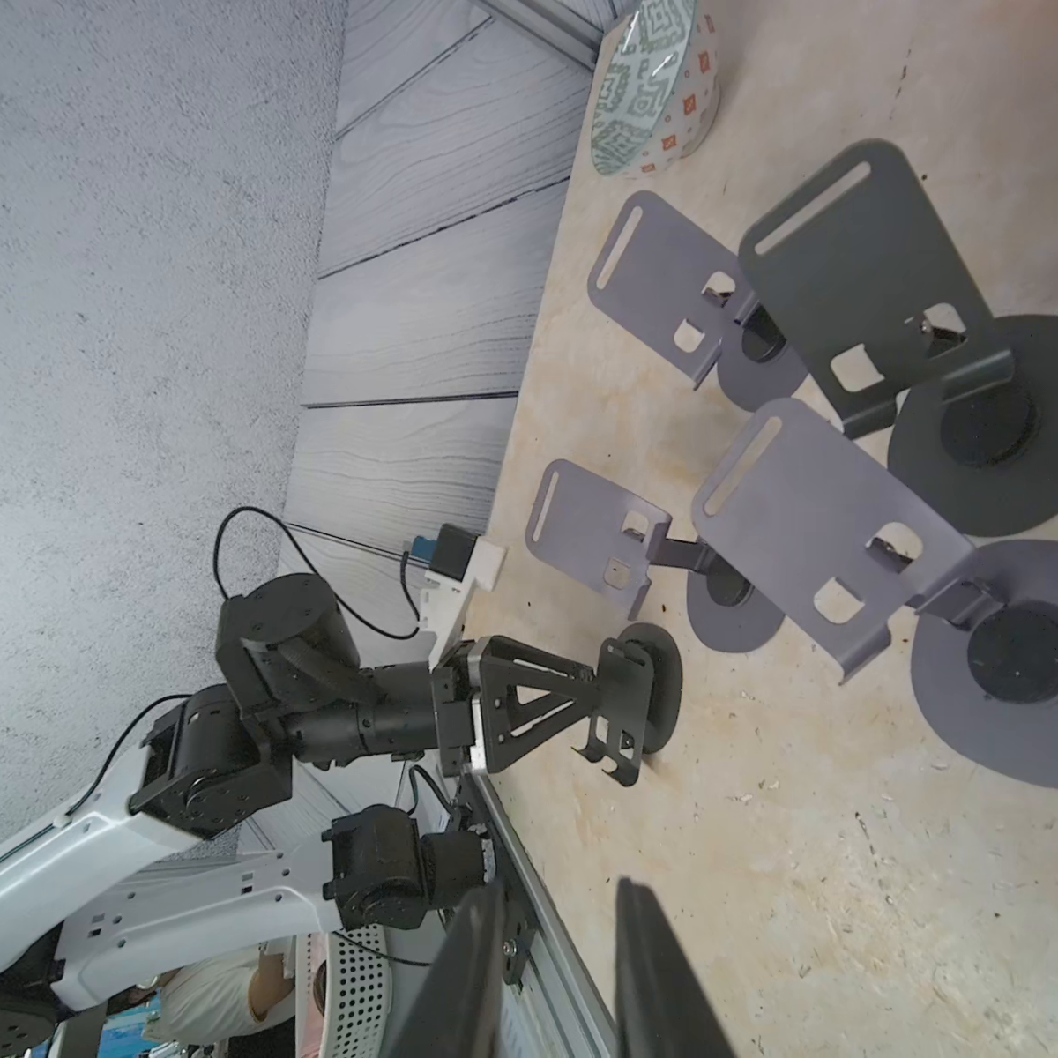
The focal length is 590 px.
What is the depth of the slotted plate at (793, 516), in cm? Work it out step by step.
Actual size ≈ 5.7 cm
Edge pixels: (761, 592), (882, 466)
Size in pixels = √((882 - 761)² + (592 - 466)²) = 175 px
Depth = focal length · actual size / size in pixels = 590 · 5.7 / 175 = 19.2 cm
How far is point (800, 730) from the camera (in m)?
0.302
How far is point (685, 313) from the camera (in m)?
0.318
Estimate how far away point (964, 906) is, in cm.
23.0
